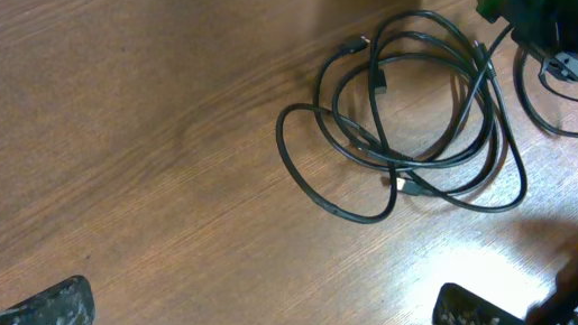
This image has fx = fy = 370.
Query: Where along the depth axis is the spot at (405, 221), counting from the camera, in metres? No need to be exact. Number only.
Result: 0.37
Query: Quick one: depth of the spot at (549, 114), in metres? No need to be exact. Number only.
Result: 0.42
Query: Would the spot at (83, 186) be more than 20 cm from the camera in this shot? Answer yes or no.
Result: Yes.
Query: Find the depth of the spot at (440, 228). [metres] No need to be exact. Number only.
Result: 0.37
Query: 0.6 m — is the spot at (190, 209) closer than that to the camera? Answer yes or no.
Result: Yes.
